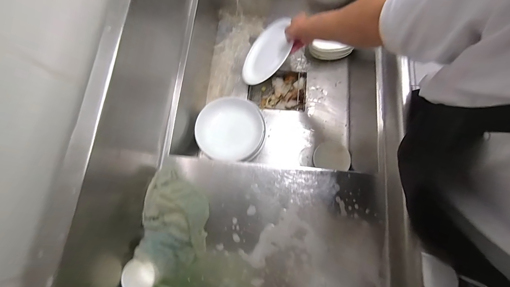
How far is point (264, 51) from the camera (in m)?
0.727
